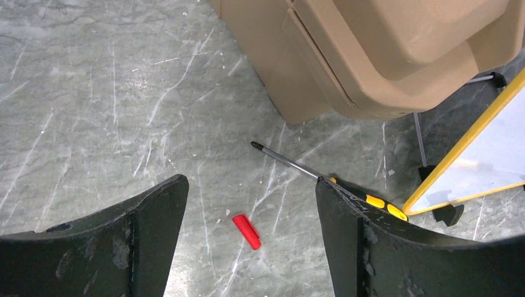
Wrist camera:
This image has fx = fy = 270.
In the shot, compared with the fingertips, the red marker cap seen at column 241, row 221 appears lower.
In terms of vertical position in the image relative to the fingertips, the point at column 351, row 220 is further down.
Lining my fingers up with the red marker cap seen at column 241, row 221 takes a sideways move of 16mm left.
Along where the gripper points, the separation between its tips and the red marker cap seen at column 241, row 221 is 40mm.
